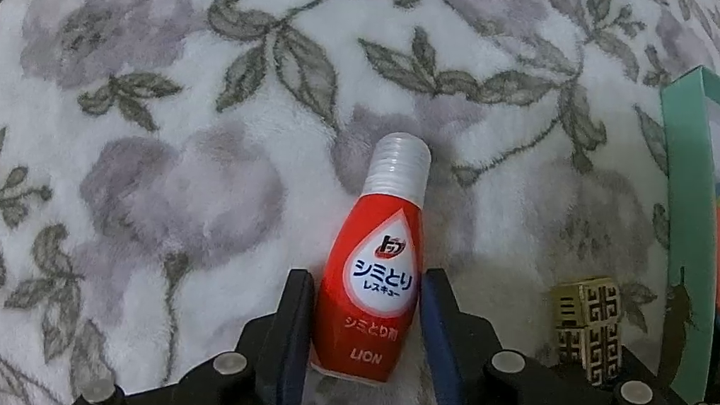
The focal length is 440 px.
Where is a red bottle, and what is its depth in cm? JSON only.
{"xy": [370, 283], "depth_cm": 11.3}
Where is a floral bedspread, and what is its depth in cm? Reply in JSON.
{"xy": [118, 15], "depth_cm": 13.9}
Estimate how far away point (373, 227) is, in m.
0.12
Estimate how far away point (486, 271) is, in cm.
14.4
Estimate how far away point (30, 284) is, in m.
0.11
